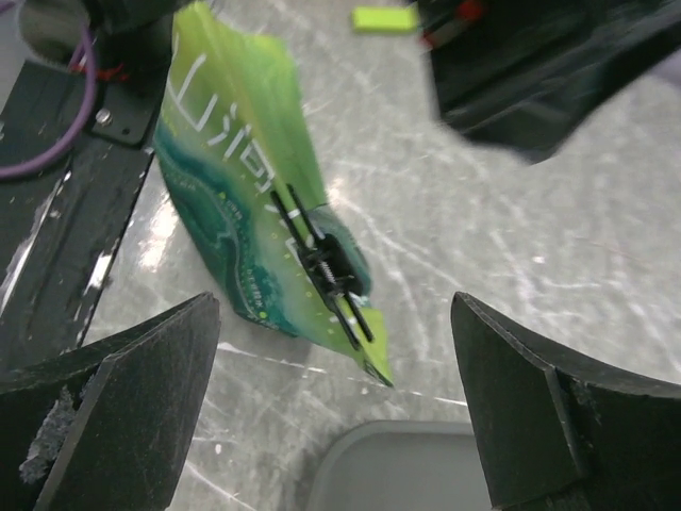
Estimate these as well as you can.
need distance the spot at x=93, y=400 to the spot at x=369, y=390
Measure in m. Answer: 0.357 metres
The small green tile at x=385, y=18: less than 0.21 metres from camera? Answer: no
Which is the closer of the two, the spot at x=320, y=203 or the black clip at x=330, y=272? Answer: the black clip at x=330, y=272
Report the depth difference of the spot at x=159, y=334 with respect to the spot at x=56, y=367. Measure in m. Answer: 0.021 metres
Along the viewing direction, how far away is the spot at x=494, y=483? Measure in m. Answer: 0.105 metres
